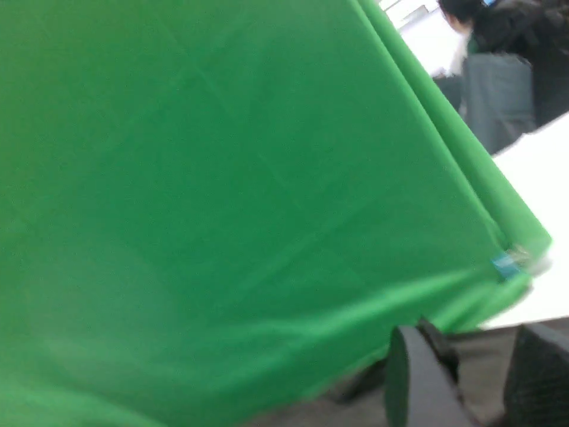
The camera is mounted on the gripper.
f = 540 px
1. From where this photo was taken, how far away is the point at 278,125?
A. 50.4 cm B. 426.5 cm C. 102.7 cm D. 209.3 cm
A
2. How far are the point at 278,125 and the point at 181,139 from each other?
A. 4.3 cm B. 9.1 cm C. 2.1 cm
B
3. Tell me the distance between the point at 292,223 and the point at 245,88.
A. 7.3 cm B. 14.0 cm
B
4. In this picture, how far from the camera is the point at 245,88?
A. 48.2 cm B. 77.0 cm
A
